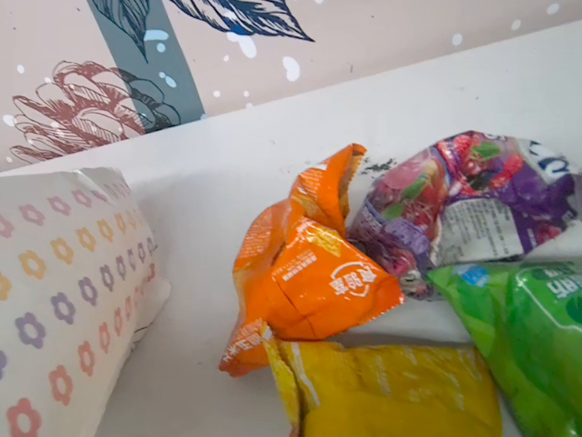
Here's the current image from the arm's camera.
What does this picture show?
Several colourful crinkled packets lie on a white surface beside a white item printed with small flowers, with a floral-patterned backdrop behind them.
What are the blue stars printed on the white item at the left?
The white item at the left is printed with small flowers in several colours, not blue stars.
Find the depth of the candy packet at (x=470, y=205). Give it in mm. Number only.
287
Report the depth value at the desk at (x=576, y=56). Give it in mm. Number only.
471
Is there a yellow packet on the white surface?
Yes, a yellow packet lies at the bottom of the view.
